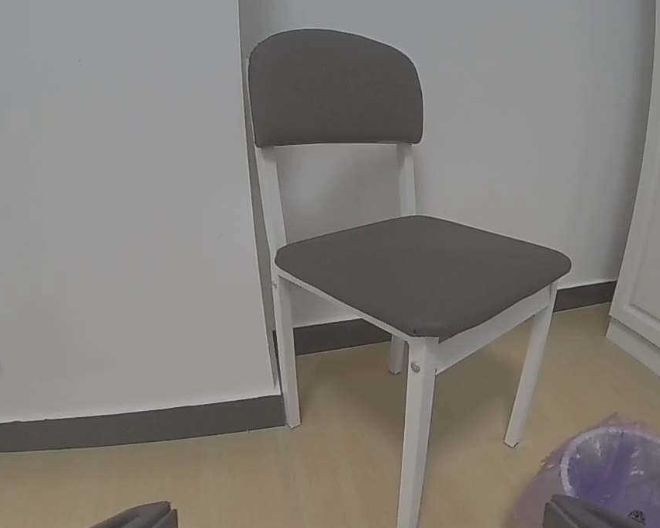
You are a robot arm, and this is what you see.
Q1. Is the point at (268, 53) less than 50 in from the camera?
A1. yes

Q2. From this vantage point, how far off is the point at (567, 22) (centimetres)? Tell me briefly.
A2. The depth of the point at (567, 22) is 96.2 cm.

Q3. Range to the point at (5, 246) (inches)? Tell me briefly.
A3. The estimated depth of the point at (5, 246) from the camera is 24.7 in.

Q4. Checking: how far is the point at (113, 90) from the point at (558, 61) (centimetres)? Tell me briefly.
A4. Straight-line distance, the point at (113, 90) to the point at (558, 61): 111.9 cm.

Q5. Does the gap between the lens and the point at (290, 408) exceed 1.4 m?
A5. no

